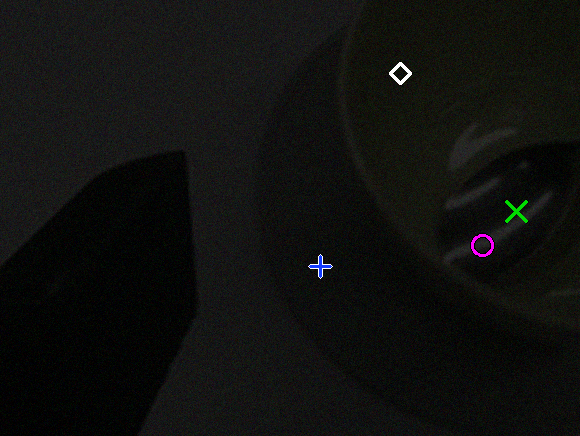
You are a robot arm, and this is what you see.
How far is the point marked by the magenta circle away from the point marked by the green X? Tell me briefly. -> Looks like 1.3 cm.
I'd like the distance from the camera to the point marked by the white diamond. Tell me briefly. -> That's 21.2 cm.
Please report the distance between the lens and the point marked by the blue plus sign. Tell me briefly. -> Maybe 22.7 cm.
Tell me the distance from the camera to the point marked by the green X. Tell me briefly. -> It's about 19.8 cm away.
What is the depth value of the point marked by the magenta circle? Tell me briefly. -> Maybe 19.9 cm.
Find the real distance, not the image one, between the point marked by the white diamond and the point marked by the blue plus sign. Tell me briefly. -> Close to 6.2 cm.
